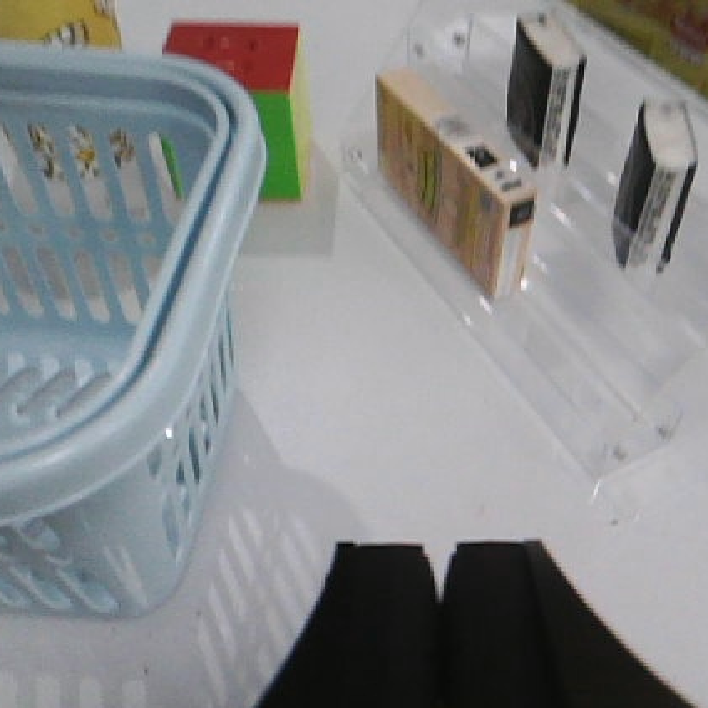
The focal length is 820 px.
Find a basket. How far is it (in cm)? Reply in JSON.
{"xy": [79, 188], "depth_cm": 40.3}
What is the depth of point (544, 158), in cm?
49.0
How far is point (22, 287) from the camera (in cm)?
47.0
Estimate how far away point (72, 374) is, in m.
0.475
